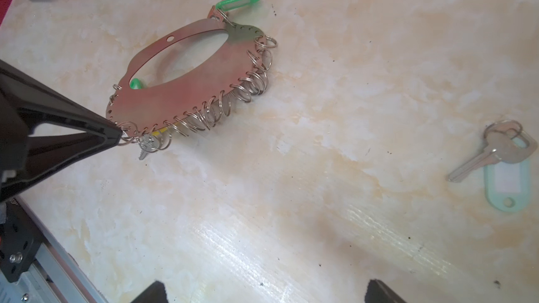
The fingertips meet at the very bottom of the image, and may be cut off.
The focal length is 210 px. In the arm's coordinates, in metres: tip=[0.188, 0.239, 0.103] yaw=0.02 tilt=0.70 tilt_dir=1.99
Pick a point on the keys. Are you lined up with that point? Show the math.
Keys: pixel (502, 152)
Spot straight below the gripper: (297, 253)
Gap right in the picture ≈ 0.145 m
Gap up in the picture ≈ 0.070 m
Picture right, in the arm's axes = (cos(yaw), sin(yaw)) = (cos(0.02), sin(0.02)) = (1.000, 0.020)
Picture up, in the arm's axes = (-sin(yaw), cos(yaw)) = (-0.020, 1.000)
Move = gap right * picture right + gap up * picture up = 0.145 * (1.000, 0.020) + 0.070 * (-0.020, 1.000) = (0.144, 0.073) m
Goal = tip + move = (0.188, 0.239) + (0.144, 0.073) = (0.332, 0.312) m
Length of the move = sqrt(0.144^2 + 0.073^2) = 0.161 m
Lined up (within 0.02 m)? 0.161 >= 0.02, so no
